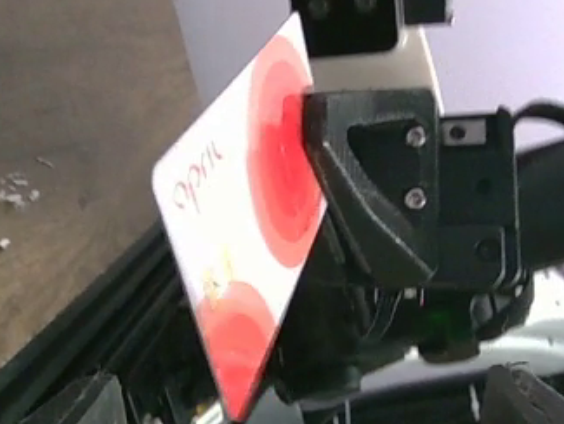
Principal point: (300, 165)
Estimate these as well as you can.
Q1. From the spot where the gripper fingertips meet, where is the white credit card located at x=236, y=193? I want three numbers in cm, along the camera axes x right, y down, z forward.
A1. (-1.2, -3.0, 3.0)

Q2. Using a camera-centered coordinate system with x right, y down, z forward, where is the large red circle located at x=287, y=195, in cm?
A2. (-0.3, 0.7, 15.2)

